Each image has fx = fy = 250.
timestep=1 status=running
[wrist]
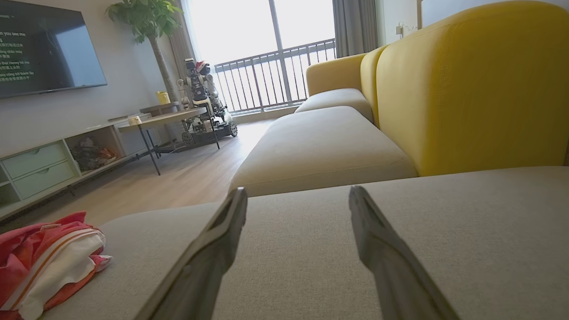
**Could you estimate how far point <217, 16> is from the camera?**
About 3.47 m from the camera.

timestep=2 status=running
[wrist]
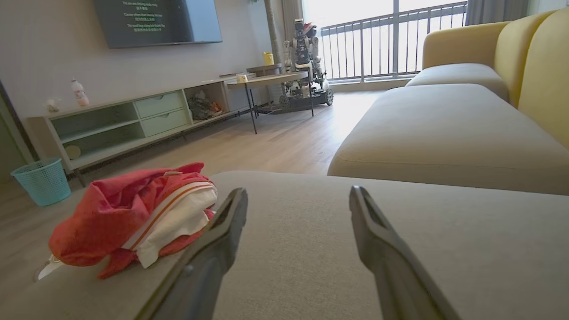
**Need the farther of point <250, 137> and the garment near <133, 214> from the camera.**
I think point <250, 137>.

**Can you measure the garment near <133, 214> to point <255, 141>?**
Close to 1.75 m.

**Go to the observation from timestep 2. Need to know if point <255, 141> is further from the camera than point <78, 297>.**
Yes

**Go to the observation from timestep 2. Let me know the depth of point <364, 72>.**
Point <364, 72> sits about 3.32 m away.

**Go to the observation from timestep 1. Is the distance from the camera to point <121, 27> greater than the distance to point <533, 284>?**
Yes

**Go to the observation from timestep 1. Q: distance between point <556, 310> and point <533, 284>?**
About 0.03 m apart.

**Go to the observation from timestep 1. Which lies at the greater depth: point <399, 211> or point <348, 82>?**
Point <348, 82> sits farther back.

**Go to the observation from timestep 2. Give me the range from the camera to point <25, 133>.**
Roughly 1.54 m from the viewpoint.

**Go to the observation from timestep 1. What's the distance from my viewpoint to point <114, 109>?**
2.59 m, roughly.

